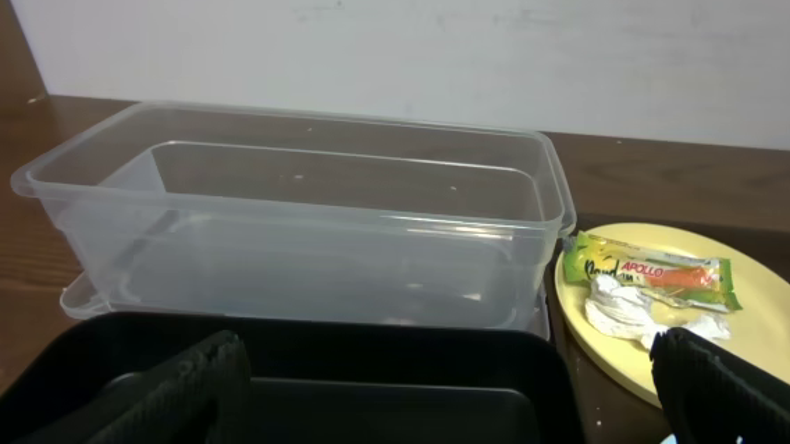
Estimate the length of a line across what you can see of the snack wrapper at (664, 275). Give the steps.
True size ≈ 13.3 cm
Edge pixels: (563, 257), (732, 288)
Apparent size = √((732 − 563)² + (288 − 257)²) = 172 px
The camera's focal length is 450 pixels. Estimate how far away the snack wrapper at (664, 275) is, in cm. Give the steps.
Depth = focal length × true size ÷ apparent size = 450 × 13.3 ÷ 172 = 34.8 cm
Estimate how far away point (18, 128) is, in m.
0.512
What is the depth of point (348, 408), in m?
0.253
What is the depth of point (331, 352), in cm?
26.0
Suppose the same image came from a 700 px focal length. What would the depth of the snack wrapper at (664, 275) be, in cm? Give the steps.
Depth = focal length × true size ÷ apparent size = 700 × 13.3 ÷ 172 = 54.1 cm
